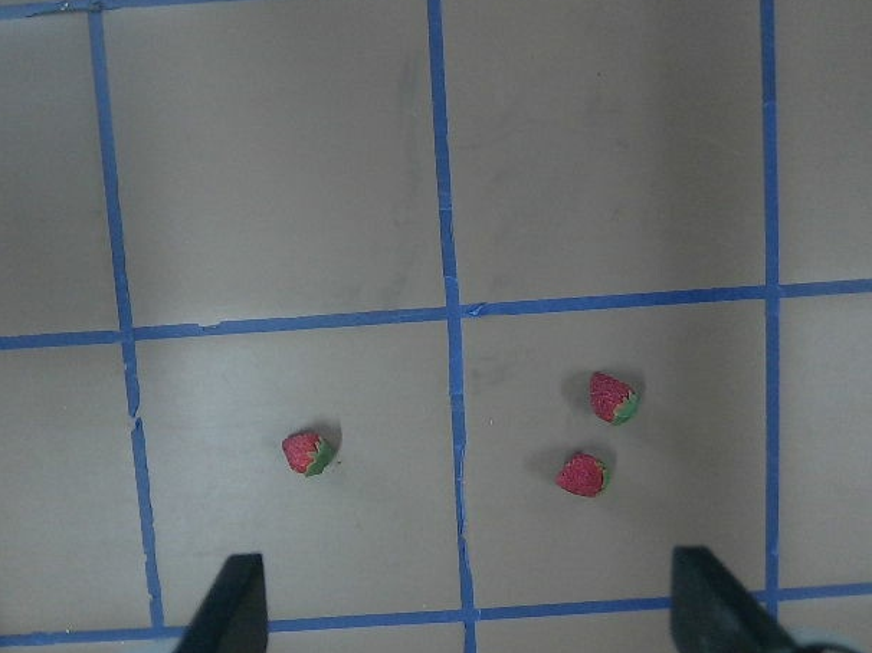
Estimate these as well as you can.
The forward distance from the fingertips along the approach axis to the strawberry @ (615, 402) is 31 cm.
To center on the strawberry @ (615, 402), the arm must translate right.
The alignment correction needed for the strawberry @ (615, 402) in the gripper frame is 13 cm to the right and 3 cm down.
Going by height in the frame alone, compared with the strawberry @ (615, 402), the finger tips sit lower.
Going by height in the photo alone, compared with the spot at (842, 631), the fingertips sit higher.
